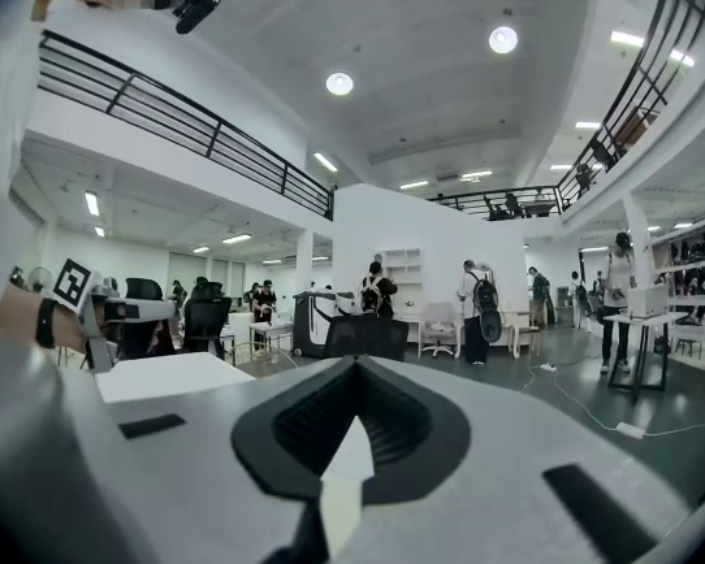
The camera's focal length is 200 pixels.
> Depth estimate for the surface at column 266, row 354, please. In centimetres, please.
315.5
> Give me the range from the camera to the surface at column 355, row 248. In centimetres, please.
431.4
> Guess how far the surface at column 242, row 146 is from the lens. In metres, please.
2.775
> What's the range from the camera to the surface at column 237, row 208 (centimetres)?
291.1
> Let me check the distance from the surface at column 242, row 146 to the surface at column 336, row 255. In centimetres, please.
301.5
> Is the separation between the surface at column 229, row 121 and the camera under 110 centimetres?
No
